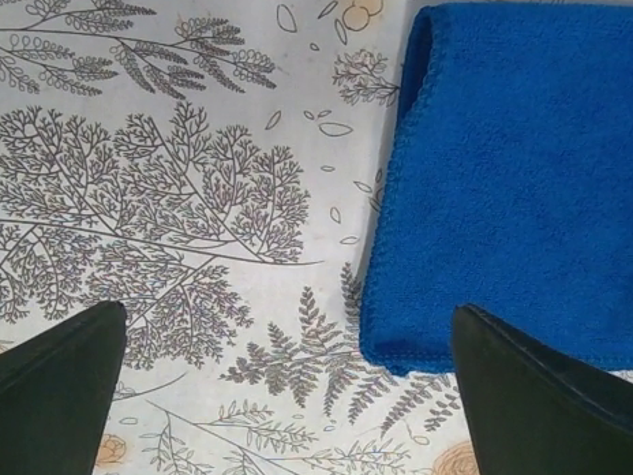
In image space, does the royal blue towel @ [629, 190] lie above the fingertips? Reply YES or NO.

YES

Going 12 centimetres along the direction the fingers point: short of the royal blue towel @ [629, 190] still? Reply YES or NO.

NO

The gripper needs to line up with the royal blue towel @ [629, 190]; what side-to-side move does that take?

12.7 centimetres right

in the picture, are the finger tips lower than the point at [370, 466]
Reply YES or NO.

NO

